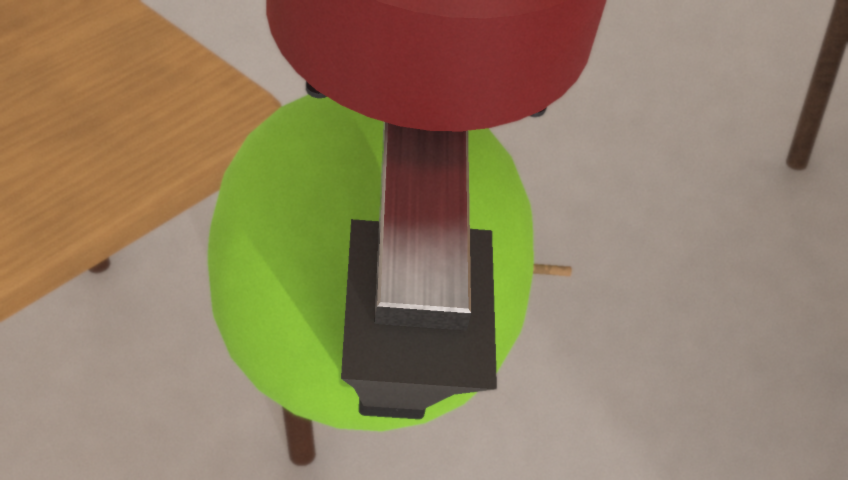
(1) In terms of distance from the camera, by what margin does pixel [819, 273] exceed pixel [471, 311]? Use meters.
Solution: 1.21 metres.
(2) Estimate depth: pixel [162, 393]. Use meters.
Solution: 1.27 metres.
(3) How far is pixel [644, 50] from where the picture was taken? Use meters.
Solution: 1.71 metres.
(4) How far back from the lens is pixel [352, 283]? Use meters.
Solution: 0.19 metres.
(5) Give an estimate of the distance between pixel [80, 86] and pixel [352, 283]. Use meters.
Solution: 0.78 metres.
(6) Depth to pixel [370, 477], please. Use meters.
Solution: 1.20 metres.
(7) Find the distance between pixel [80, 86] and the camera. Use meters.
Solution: 0.91 metres.
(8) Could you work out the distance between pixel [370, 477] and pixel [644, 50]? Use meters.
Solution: 0.82 metres.
